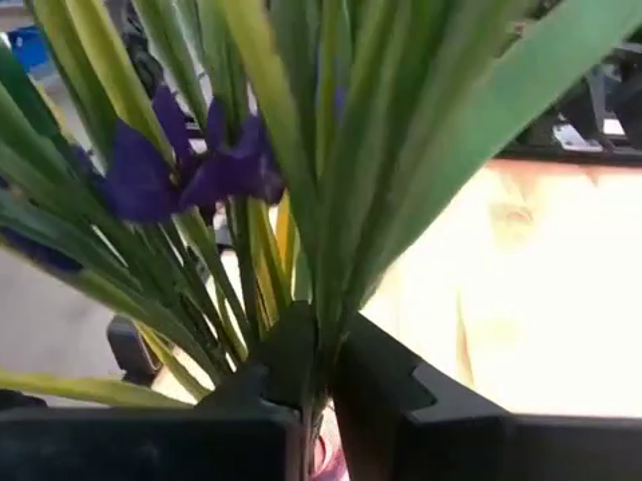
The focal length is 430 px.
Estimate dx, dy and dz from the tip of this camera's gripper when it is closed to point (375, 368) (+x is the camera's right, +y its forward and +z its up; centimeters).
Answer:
(0.9, -3.7, -0.2)

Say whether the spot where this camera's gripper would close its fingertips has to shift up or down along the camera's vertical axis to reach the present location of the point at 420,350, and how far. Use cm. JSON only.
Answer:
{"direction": "down", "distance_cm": 6.8}

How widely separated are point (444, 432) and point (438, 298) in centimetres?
35.9

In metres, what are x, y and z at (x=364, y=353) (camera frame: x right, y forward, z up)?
(0.008, 0.078, -0.020)

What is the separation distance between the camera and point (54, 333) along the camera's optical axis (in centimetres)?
134.4

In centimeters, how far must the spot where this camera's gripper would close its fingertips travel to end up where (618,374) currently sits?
32.3

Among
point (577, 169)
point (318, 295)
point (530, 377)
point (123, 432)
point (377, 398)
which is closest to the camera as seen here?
point (123, 432)

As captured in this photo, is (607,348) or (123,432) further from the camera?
(607,348)

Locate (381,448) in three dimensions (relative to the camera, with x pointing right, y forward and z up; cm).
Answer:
(0.9, 6.7, -3.2)

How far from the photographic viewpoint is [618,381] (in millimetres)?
331

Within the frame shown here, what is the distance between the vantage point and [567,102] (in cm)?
31.5

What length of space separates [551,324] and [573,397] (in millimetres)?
73

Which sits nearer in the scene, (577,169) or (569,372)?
(569,372)

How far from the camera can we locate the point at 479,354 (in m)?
0.346

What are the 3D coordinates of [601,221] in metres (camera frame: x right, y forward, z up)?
(0.308, 0.507, 0.021)

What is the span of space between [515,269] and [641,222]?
0.186m

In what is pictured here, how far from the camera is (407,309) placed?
38.4 centimetres

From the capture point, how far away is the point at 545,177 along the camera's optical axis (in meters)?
0.594

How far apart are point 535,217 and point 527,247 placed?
66mm

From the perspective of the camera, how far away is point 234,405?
0.057 meters

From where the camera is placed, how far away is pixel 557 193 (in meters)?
0.557

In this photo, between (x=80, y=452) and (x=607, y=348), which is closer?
(x=80, y=452)

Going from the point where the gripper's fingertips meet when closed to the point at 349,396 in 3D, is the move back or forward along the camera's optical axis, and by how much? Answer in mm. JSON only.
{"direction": "back", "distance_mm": 26}

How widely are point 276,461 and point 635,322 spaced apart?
1.428ft

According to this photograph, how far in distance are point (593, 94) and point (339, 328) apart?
29.8 cm

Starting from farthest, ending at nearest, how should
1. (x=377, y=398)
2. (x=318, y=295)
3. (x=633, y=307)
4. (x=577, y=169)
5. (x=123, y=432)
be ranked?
(x=577, y=169) → (x=633, y=307) → (x=318, y=295) → (x=377, y=398) → (x=123, y=432)

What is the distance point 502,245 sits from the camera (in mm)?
465
